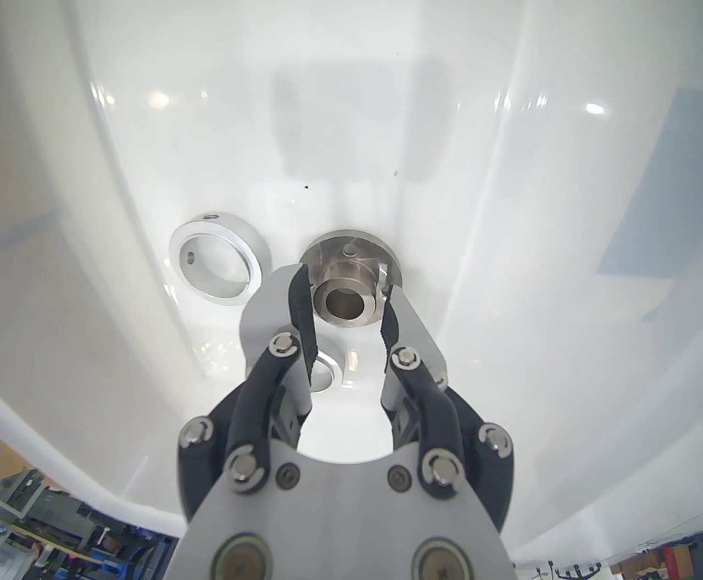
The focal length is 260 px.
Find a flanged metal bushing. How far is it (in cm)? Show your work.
Location: (352, 268)
Opposite edges: (340, 230), (367, 324)
Apparent size = sqrt((367 - 340)^2 + (324 - 230)^2) = 98 px
True size: about 4.9 cm
Depth = focal length * true size / apparent size = 260 * 4.9 / 98 = 13.0 cm
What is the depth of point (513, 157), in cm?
10.5
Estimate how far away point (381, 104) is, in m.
0.100
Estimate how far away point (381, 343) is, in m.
0.172
